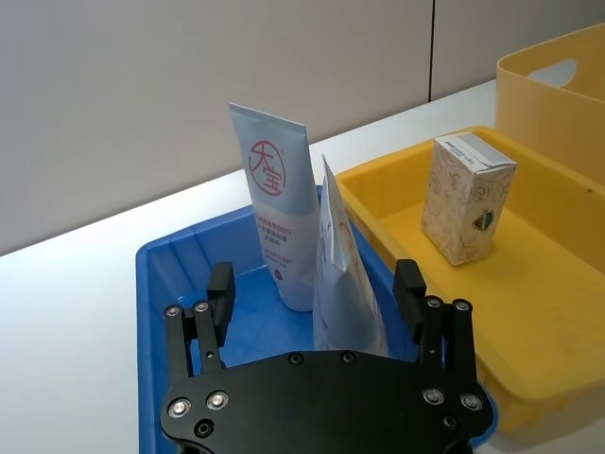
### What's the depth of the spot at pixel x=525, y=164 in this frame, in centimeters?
The depth is 33.3 centimeters.

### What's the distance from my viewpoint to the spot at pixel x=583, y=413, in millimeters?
Looks like 231 millimeters.

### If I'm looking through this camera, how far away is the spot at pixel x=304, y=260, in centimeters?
Approximately 27.3 centimeters.

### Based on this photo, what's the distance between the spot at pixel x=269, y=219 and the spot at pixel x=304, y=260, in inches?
About 1.6 inches, straight-line.

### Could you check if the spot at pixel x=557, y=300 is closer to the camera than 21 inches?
yes

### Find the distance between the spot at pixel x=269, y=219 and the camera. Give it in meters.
Estimated at 0.264 meters.

